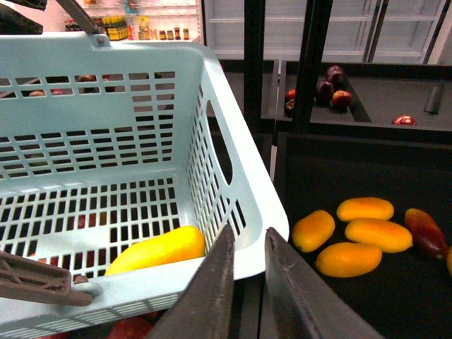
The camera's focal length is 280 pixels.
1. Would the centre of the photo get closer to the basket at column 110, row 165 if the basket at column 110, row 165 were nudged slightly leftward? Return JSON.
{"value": "no"}
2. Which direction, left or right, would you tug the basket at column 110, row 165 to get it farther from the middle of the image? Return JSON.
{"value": "left"}
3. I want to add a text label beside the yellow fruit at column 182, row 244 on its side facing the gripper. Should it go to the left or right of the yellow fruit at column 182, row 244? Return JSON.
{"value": "right"}
